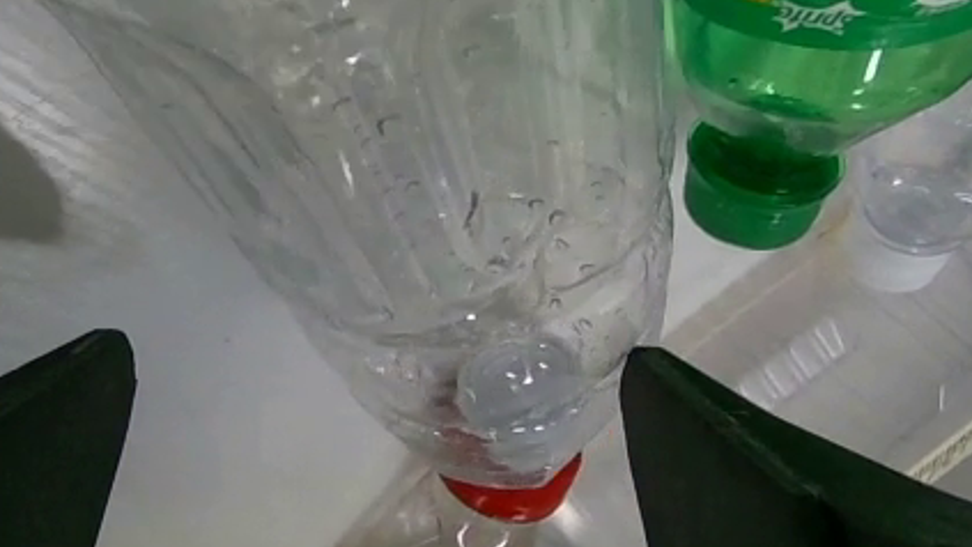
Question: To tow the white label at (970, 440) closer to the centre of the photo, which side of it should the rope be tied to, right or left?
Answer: Left

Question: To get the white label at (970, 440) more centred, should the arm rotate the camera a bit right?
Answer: Yes

